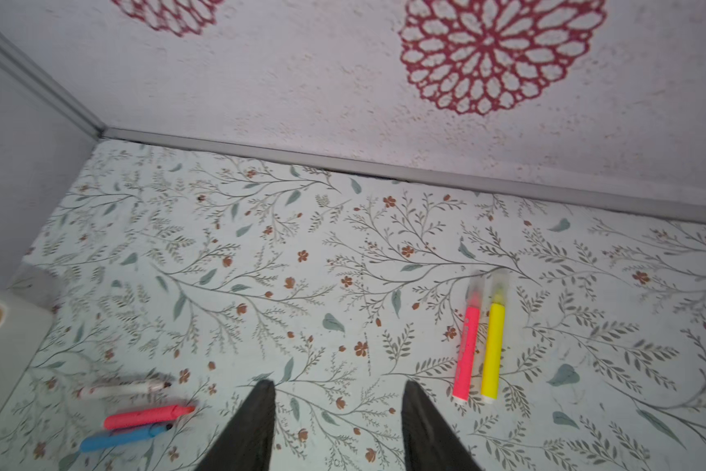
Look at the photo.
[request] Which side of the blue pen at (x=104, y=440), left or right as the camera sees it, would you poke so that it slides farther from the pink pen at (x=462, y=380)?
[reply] right
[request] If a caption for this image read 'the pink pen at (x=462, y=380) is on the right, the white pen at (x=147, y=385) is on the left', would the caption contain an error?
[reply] no
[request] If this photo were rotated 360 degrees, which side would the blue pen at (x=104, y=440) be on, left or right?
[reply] left
